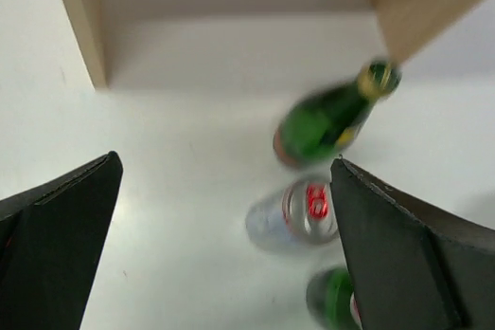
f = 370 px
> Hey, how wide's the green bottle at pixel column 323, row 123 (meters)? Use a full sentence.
Side to side, the width of the green bottle at pixel column 323, row 123 is about 0.049m.
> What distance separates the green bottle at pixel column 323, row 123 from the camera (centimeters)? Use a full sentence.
Relative to the camera, the green bottle at pixel column 323, row 123 sits at a depth of 32.0cm.
